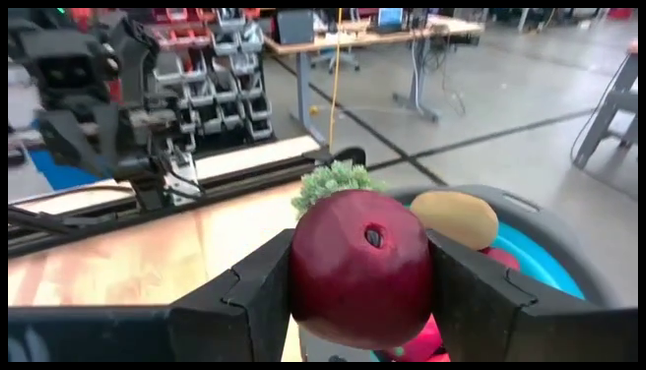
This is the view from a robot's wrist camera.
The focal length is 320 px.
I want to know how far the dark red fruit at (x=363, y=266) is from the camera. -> 0.08 meters
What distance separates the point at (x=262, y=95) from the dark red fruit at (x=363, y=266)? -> 2.33 meters
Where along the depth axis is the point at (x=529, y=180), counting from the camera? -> 2.15 meters
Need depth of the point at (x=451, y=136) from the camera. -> 2.67 meters
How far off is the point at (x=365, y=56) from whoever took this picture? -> 4.76 meters
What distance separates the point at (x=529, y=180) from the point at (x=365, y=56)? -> 3.32 meters
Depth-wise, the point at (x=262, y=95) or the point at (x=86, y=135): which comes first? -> the point at (x=86, y=135)
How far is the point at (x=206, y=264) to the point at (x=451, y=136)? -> 2.57 meters
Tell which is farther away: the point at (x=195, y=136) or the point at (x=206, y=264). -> the point at (x=195, y=136)
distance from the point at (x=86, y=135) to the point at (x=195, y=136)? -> 2.02 meters
